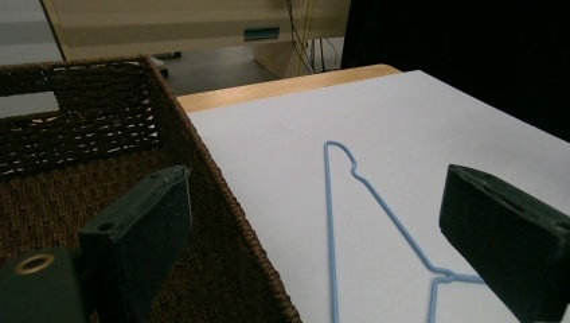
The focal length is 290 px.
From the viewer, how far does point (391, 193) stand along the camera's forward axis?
14.19 inches

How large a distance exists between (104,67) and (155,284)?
0.302 meters

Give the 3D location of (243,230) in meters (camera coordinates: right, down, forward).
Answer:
(-0.021, 0.035, 0.147)

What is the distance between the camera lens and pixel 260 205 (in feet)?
1.060

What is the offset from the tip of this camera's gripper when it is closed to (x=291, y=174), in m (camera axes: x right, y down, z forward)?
(-0.002, 0.008, 0.254)

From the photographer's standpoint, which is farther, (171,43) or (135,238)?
(171,43)

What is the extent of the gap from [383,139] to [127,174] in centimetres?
35.6

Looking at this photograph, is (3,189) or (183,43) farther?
(183,43)

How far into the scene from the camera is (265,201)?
1.078 ft

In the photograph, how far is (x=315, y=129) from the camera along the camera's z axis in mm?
452

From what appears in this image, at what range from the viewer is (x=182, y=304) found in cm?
22.8

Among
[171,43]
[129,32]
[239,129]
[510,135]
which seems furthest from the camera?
[171,43]

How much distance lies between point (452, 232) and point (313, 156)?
1.017 ft

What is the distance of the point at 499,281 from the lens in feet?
0.242

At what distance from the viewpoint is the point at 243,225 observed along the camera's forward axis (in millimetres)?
149

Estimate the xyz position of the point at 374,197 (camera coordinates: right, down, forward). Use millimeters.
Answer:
(107, 43, 352)

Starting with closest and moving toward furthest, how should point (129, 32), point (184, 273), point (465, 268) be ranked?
point (184, 273) < point (465, 268) < point (129, 32)

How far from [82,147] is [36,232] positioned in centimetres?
10.5

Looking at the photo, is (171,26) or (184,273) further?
(171,26)

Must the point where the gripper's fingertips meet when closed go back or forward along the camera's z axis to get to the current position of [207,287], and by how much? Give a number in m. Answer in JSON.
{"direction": "forward", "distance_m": 0.126}

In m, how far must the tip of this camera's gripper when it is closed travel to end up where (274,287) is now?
0.051

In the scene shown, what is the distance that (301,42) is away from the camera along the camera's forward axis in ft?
5.423

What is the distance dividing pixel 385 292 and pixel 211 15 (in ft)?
4.671

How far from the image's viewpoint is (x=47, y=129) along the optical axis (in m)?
0.304

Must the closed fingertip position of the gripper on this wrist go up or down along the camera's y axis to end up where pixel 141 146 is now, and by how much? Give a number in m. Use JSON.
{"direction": "up", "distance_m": 0.027}

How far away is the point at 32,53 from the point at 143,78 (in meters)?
1.123

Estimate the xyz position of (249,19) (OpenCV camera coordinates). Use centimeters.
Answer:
(-17.9, -71.0, 145.3)
